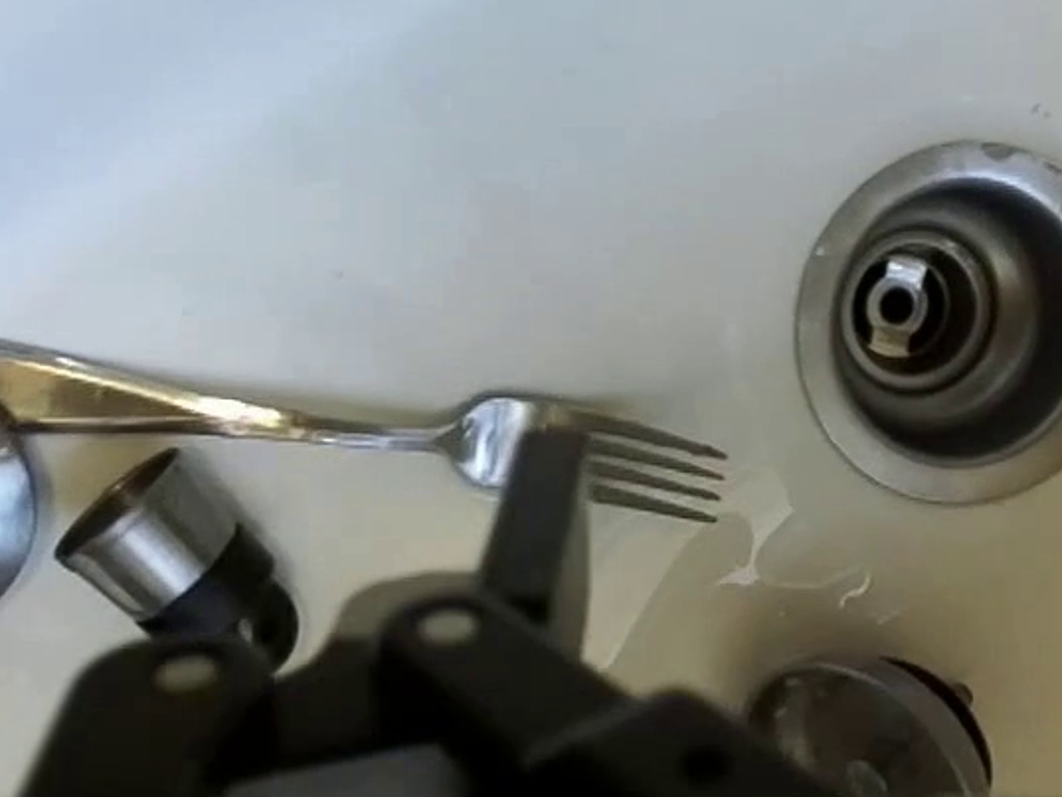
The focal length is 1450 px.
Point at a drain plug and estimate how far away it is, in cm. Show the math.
Location: (966, 279)
Edge pixels: (964, 143), (964, 501)
Size in pixels = 501 - 143 = 358 px
Real size: about 11.1 cm
Distance from the camera = focal length * real size / size in pixels = 1450 * 11.1 / 358 = 45.0 cm
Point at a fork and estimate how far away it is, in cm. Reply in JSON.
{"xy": [60, 394], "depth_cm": 37.6}
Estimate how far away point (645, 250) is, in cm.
41.6
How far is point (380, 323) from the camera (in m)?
0.398
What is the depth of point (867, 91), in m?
0.425
